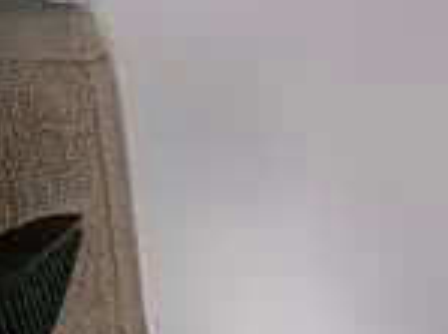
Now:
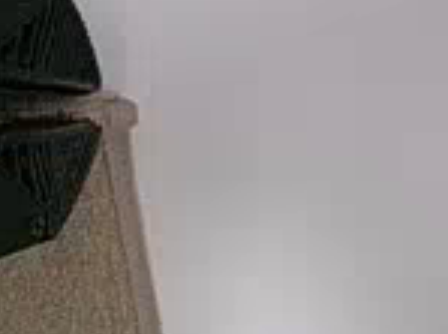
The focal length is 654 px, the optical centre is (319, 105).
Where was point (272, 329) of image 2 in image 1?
[238, 320]
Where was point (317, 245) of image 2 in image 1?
[292, 226]
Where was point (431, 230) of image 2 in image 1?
[424, 210]
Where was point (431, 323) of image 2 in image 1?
[422, 311]
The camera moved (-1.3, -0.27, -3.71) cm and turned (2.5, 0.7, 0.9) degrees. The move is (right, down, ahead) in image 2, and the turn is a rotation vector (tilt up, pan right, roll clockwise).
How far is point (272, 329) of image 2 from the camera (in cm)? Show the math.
Same point in image 1: (238, 320)
Lens distortion: small
Without the rotation = (238, 320) rotated by (-2.5, -0.7, -0.9) degrees = (232, 354)
Parallax in x = 232 - 272 = -40 px
Pixels from centre = 232 - 319 = -87 px
Depth = (focal length × move right - pixels from centre × move ahead) / parallax = (654 × (-1.3) - (-87) × (-3.71)) / (-40) = (-850.2 - 322.77) / (-40) = -1172.97 / (-40) = 29.3 cm
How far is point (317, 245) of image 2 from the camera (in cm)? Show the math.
Same point in image 1: (292, 226)
Lens distortion: small
Without the rotation = (292, 226) rotated by (-2.5, -0.7, -0.9) degrees = (286, 256)
Parallax in x = 286 - 317 = -31 px
Pixels from centre = 286 - 319 = -33 px
Depth = (focal length × move right - pixels from centre × move ahead) / parallax = (654 × (-1.3) - (-33) × (-3.71)) / (-31) = (-850.2 - 122.43) / (-31) = -972.63 / (-31) = 31.4 cm
